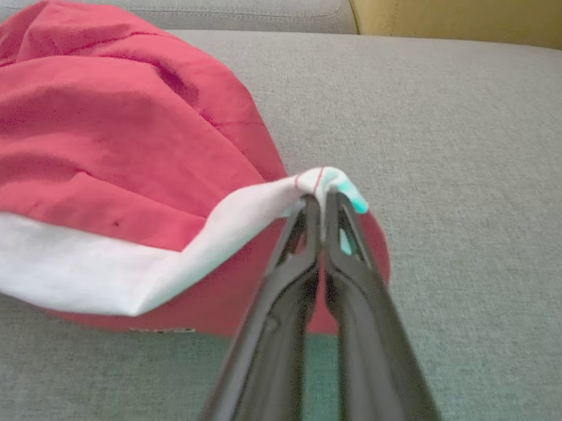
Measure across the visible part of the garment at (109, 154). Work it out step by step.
Real size: about 12.9 cm
Opposite edges: (31, 302), (172, 36)
Apparent size = sqrt((172 - 31)^2 + (302 - 36)^2) = 301 px
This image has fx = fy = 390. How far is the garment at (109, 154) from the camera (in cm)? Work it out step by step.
Distance from the camera = focal length * real size / apparent size = 390 * 12.9 / 301 = 16.7 cm
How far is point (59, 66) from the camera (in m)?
0.181
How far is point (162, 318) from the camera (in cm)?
13.6
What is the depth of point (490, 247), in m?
0.203
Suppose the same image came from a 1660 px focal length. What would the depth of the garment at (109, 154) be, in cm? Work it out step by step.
Distance from the camera = focal length * real size / apparent size = 1660 * 12.9 / 301 = 71.1 cm
